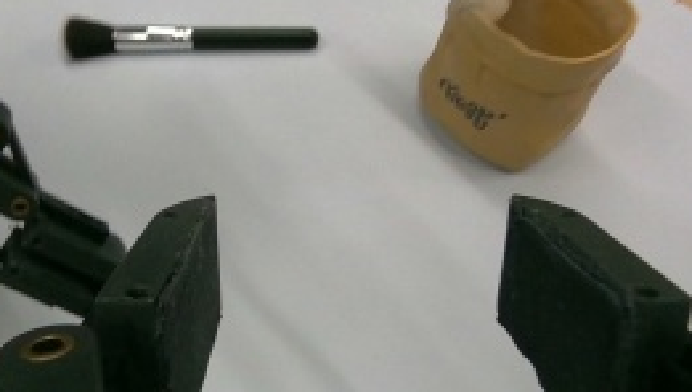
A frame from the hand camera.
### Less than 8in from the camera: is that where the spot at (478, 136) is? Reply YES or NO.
NO

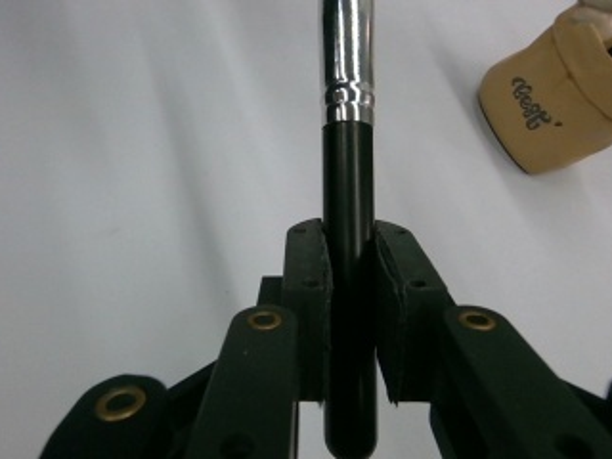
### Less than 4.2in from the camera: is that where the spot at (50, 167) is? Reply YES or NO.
NO

